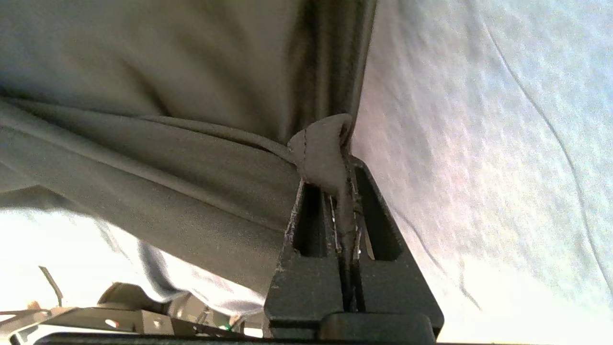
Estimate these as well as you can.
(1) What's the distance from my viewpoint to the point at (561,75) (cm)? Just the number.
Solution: 9.9
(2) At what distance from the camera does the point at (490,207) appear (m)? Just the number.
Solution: 0.129
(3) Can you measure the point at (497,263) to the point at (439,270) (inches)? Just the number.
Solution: 1.0
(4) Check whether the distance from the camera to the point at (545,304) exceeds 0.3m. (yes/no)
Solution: No.
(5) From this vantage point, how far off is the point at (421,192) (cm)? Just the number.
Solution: 13.6
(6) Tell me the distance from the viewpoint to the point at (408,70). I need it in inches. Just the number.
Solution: 4.5
